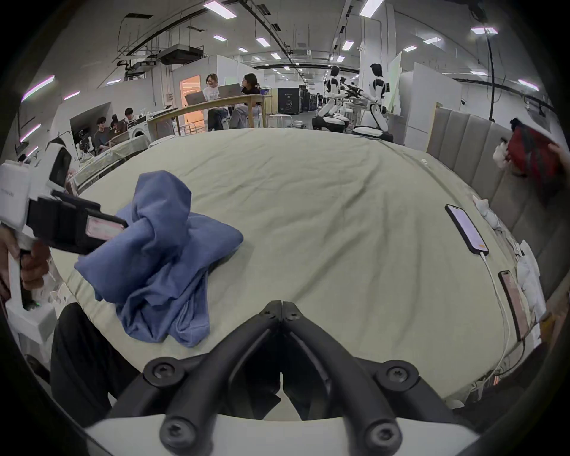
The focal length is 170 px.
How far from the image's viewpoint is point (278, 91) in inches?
234.40

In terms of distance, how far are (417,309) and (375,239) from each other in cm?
11.4

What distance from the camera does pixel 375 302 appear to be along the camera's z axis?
15.3 centimetres

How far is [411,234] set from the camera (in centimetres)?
23.0

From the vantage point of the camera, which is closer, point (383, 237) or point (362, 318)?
point (362, 318)

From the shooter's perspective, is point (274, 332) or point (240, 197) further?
point (240, 197)

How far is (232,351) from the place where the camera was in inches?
2.36

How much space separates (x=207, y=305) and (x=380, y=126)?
10.407 ft

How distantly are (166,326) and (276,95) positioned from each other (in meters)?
8.507

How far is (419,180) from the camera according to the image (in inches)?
15.86

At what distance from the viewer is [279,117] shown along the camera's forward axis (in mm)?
2168

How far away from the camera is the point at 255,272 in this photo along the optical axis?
0.603 ft

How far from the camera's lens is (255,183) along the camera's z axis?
34.2cm

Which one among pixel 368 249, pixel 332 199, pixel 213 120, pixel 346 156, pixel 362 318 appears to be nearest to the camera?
pixel 362 318

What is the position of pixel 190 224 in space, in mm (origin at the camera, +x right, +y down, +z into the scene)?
(-119, -4, 191)

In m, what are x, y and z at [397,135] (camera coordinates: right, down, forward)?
(2.136, -1.766, 2.450)

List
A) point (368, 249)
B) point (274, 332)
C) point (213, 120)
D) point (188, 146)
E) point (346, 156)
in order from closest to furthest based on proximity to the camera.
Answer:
point (274, 332), point (368, 249), point (346, 156), point (188, 146), point (213, 120)

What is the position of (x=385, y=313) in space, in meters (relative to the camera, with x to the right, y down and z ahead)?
(0.106, 0.089, 0.143)

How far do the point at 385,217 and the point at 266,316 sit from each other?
0.264 meters

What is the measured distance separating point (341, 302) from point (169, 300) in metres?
0.180

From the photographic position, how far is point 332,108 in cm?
291.3

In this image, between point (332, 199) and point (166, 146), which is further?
point (166, 146)

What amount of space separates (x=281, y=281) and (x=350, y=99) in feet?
12.958
